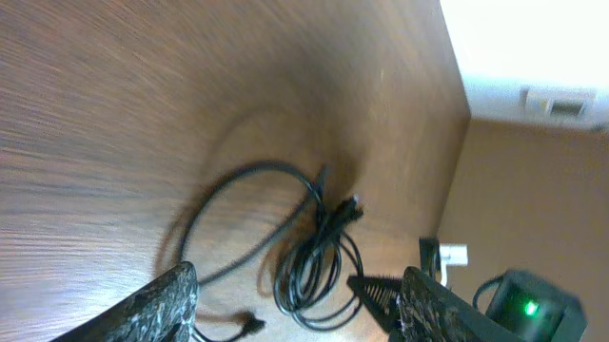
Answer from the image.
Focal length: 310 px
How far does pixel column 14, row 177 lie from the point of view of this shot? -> about 140 millimeters
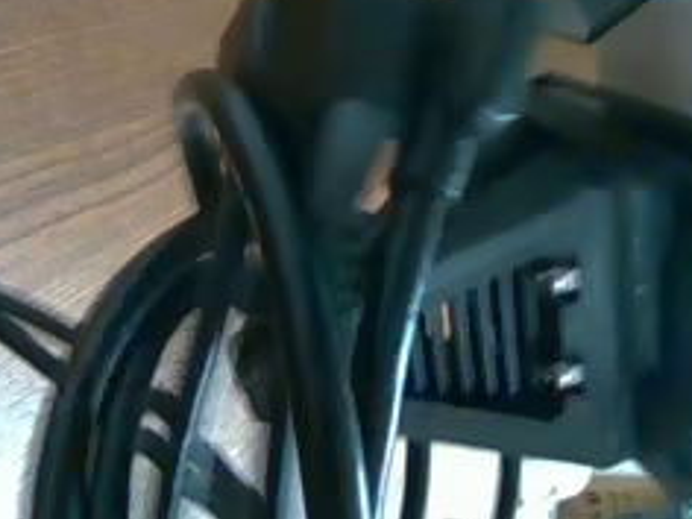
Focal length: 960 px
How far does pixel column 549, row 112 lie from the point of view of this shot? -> about 204 millimeters
